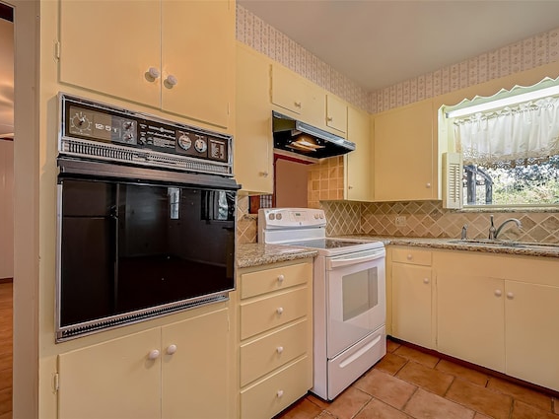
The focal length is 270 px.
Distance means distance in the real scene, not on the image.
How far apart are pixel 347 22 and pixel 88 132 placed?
1.98m

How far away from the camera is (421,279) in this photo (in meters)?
2.23

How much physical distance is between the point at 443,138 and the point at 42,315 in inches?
118

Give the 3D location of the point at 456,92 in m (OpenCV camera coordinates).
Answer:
(1.59, -1.05, 2.40)

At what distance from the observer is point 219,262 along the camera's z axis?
1.24 metres

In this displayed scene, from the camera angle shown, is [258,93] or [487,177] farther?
[487,177]

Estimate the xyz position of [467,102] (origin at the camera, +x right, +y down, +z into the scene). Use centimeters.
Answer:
(170, -97, 240)

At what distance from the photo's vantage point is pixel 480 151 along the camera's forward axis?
96.9 inches

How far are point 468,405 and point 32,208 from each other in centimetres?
239

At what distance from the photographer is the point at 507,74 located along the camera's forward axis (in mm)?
2252

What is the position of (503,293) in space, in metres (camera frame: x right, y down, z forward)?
(1.55, 0.58, 1.84)

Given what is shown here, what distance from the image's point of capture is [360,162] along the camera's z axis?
2715 mm

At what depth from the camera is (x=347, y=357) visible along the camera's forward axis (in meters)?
1.79

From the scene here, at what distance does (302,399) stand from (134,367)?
1.13 metres

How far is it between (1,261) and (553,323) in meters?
7.03

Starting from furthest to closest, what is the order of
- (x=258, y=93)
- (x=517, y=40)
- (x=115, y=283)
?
(x=517, y=40) > (x=258, y=93) > (x=115, y=283)

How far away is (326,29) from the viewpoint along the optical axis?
2135 millimetres

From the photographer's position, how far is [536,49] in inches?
83.1

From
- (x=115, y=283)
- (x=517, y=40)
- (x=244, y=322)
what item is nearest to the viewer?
(x=115, y=283)

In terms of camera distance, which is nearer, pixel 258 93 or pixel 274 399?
pixel 274 399

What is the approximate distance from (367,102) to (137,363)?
3.20 meters

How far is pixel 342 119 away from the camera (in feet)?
8.14

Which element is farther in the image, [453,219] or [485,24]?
[453,219]
